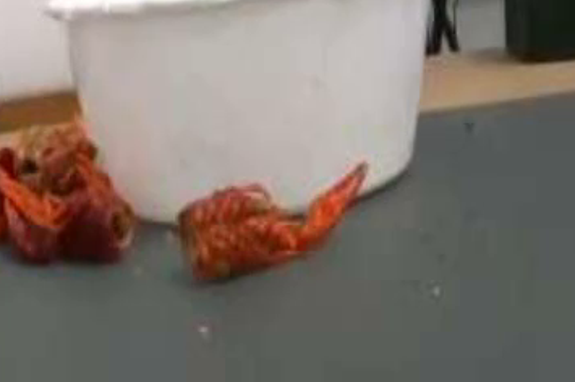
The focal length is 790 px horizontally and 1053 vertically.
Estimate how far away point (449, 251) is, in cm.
33.7
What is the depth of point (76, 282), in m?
0.366
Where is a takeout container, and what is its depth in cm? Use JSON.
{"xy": [269, 72], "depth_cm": 36.6}
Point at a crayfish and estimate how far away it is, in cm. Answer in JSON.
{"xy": [42, 198], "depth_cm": 41.9}
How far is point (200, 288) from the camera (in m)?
0.338
